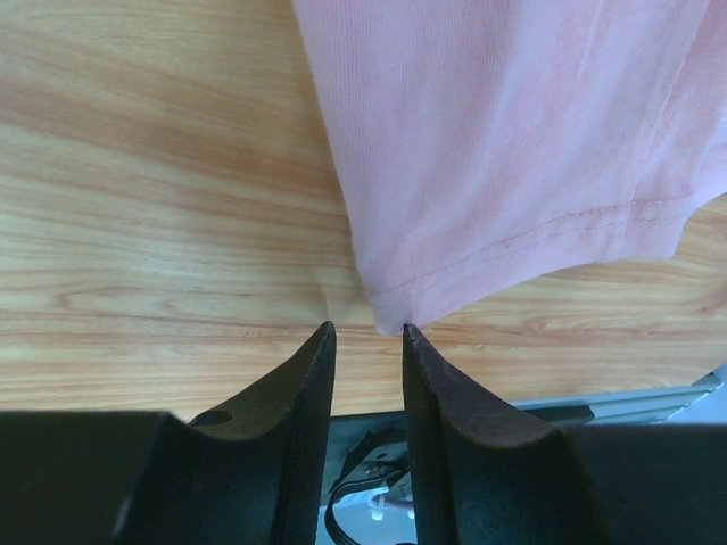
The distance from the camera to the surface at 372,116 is 9.4 centimetres.
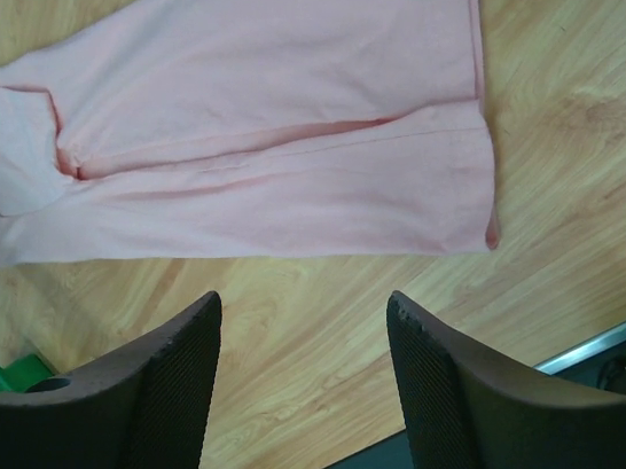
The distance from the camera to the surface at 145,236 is 45.2 centimetres.
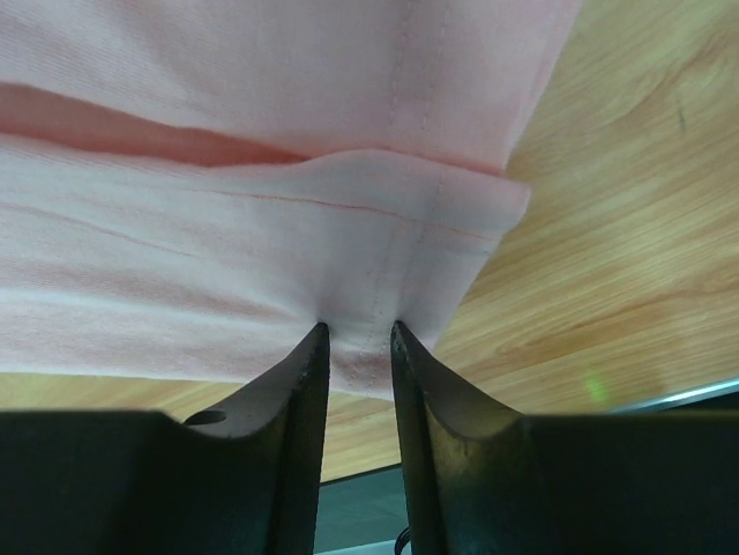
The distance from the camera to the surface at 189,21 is 8.2 centimetres.
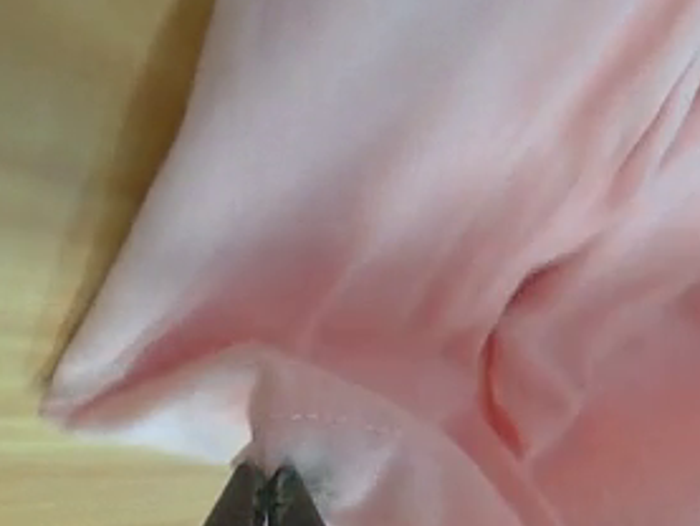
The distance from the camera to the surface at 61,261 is 15.4 centimetres.
